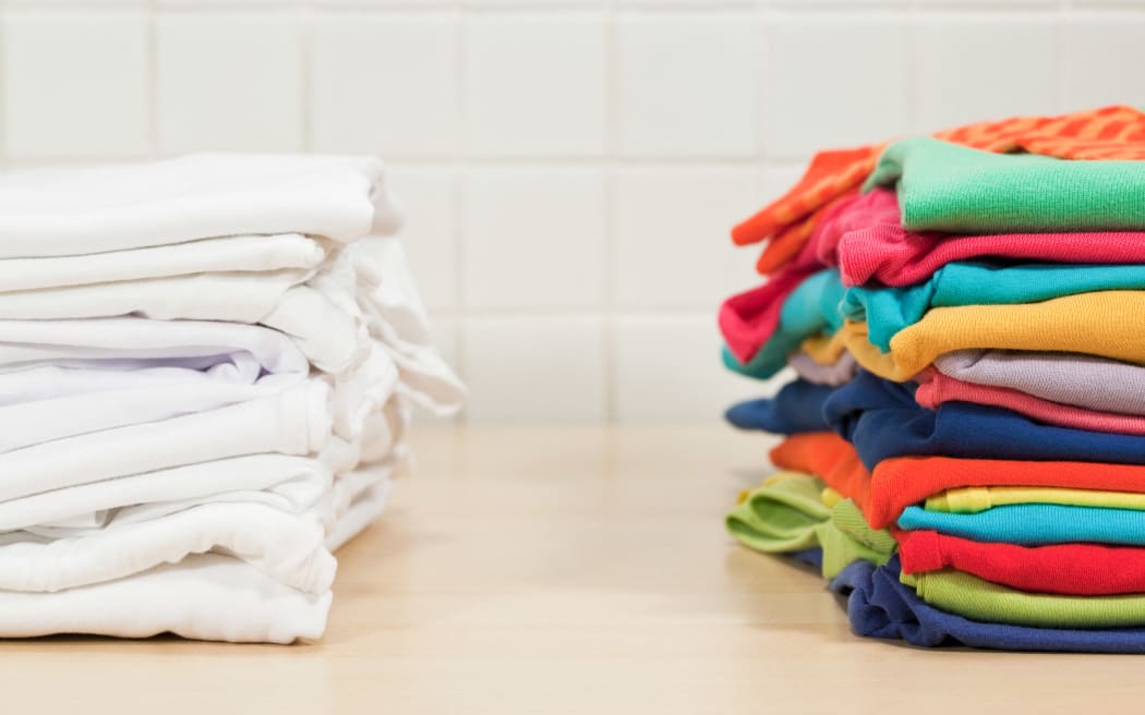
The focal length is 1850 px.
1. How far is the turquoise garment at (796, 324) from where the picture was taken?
Its depth is about 40.0 inches.
